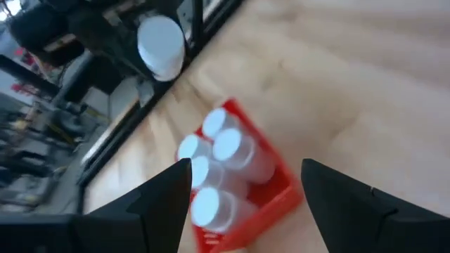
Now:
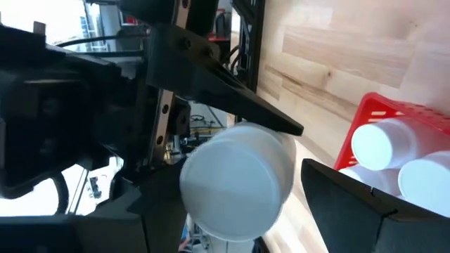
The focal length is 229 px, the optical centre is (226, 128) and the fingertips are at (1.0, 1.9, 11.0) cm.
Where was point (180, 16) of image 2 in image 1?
out of view
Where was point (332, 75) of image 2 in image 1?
[221, 97]
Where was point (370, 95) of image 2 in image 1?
[231, 99]
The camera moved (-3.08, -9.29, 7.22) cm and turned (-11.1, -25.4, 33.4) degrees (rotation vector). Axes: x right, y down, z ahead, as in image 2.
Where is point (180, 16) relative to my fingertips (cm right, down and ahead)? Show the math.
In image 1: out of view, so can't triangulate
Estimated depth ~ 11.8 cm
Right of the camera = (x - centre x) * depth / focal length = (180 - 226) * 11.8 / 229 = -2.4 cm
Down from the camera = (y - centre y) * depth / focal length = (16 - 128) * 11.8 / 229 = -5.8 cm
Offset = (right, down, depth) - fingertips = (-2.4, -5.8, 11.8) - (1.0, 1.9, 11.0) = (-3.4, -7.7, 0.8) cm
Between the fingers? no
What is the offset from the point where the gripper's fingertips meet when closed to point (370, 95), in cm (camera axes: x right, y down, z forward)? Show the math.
In image 1: (231, 99)
Lens distortion: small
Without the rotation = (231, 99) rotated by (11.1, 25.4, -33.4) degrees = (303, 19)
Parallax in y = 19 - 95 = -76 px
Pixels from centre = 19 - 128 = -109 px
Depth = (focal length * move down - pixels from centre * move ahead) / parallax = (229 * (-9.29) - (-109) * 7.22) / (-76) = (-2127.41 - (-786.98)) / (-76) = -1340.43 / (-76) = 17.6 cm
Right of the camera = (x - centre x) * depth / focal length = (370 - 226) * 17.6 / 229 = 11.1 cm
Down from the camera = (y - centre y) * depth / focal length = (95 - 128) * 17.6 / 229 = -2.5 cm
Offset = (right, down, depth) - fingertips = (11.1, -2.5, 17.6) - (1.0, 1.9, 11.0) = (10.1, -4.4, 6.6) cm
Between the fingers? no
